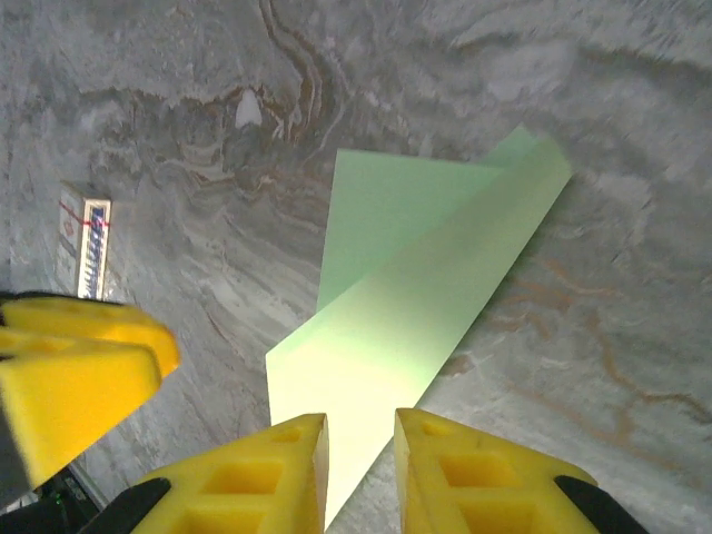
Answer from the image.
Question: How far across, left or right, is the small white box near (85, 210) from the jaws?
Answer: 7.8 in to the left.

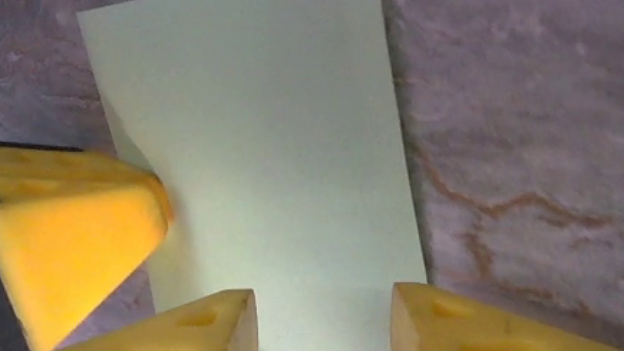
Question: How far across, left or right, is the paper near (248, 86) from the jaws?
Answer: 0.6 in to the left.

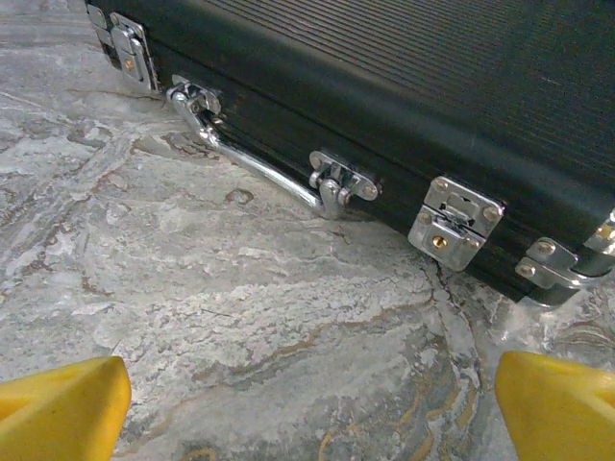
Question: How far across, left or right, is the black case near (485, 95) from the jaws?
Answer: 2.8 in to the right.

